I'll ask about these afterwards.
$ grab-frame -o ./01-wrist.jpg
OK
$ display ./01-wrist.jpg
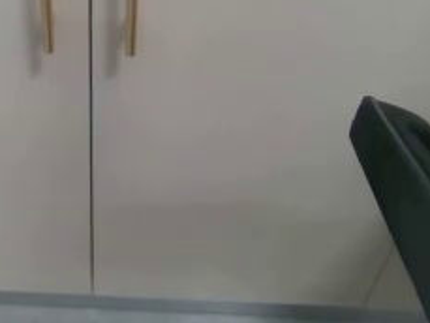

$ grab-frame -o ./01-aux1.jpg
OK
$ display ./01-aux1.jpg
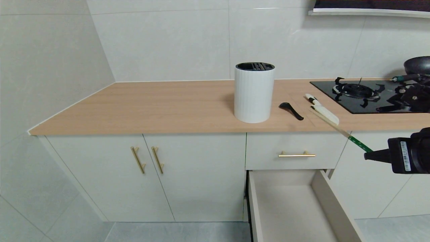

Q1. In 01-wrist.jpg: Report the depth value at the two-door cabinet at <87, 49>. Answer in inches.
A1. 24.1 inches

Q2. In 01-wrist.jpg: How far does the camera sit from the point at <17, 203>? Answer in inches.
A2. 30.0 inches

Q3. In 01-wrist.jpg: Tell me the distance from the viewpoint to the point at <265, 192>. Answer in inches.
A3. 30.9 inches

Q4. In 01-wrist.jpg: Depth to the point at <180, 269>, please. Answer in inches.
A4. 34.7 inches

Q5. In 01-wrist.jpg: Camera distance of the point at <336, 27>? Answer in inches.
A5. 24.6 inches

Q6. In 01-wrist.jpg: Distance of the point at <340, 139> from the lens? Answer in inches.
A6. 28.7 inches

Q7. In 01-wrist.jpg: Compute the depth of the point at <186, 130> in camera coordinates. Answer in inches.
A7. 27.6 inches

